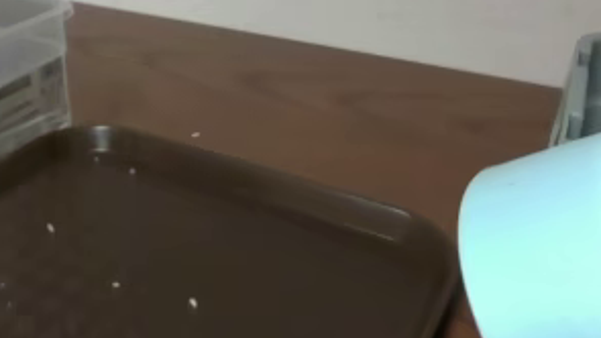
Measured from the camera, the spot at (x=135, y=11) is 74.7 cm away.
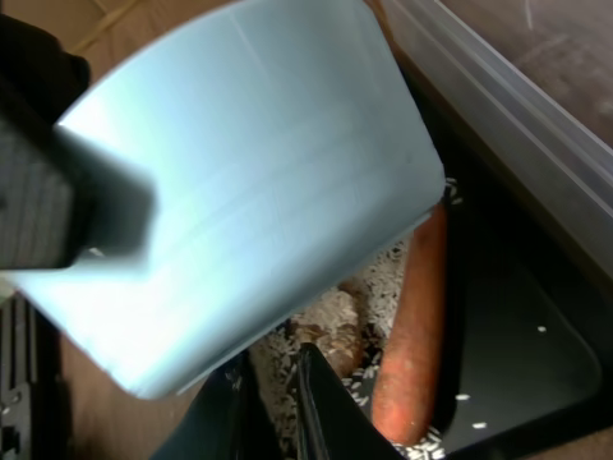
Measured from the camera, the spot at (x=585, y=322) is 20.8 cm away.
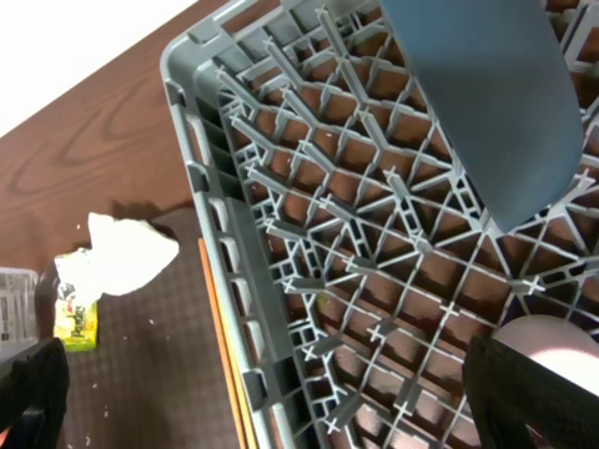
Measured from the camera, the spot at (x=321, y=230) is 40.5 cm away.
